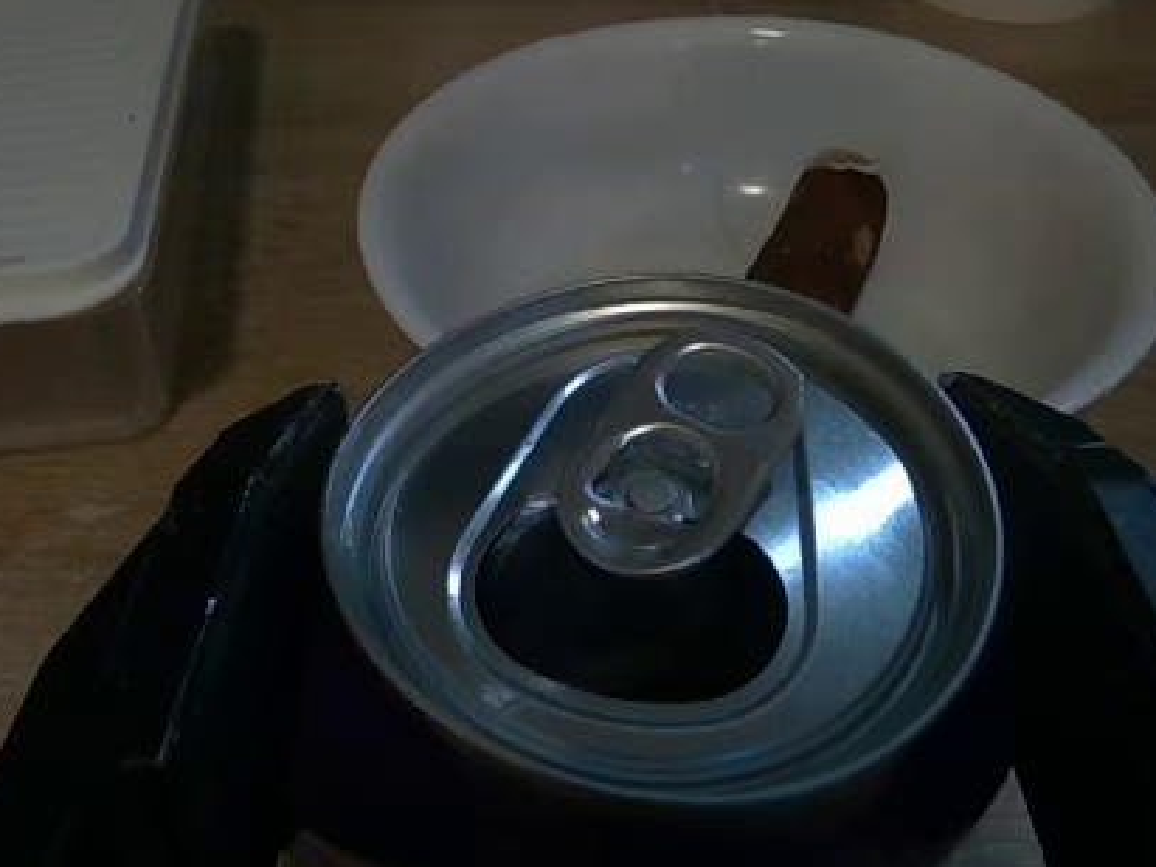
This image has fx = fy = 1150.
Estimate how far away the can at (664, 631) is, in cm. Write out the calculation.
Physical span ≈ 4.5 cm
Endpoints: (316, 631), (994, 631)
Apparent span = 994 - 316 = 678 px
Distance from the camera = focal length × physical span / apparent span = 1150 × 4.5 / 678 = 7.6 cm
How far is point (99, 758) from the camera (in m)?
0.062
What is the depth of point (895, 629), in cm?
7.5
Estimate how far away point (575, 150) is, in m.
0.303
